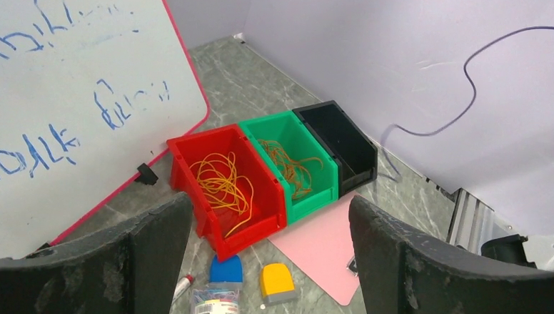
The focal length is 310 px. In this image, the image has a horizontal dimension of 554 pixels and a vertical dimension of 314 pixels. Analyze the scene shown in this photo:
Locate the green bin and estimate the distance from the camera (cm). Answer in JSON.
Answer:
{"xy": [316, 151], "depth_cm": 54.4}

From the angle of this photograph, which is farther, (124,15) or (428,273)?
(124,15)

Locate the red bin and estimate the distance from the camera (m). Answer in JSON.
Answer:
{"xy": [260, 175], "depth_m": 0.479}

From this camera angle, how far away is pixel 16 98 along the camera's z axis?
322mm

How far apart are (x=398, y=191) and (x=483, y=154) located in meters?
0.21

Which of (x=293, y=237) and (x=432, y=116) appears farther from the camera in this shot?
(x=432, y=116)

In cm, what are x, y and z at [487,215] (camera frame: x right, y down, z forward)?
(49.7, 13.8, 71.0)

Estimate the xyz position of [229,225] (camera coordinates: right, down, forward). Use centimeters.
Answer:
(-7.1, 10.2, 45.9)

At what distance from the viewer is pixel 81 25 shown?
370 millimetres

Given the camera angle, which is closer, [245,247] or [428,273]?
[428,273]

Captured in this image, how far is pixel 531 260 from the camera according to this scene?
16.43 inches

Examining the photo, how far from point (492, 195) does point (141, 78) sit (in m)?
0.78

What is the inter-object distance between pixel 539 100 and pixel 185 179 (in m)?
0.66

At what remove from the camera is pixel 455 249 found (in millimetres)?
84

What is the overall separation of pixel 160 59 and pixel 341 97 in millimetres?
481

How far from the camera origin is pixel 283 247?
18.94 inches

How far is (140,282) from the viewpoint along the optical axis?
9.5cm

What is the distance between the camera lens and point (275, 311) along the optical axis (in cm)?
41.8

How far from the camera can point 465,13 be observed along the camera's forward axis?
57.3 centimetres
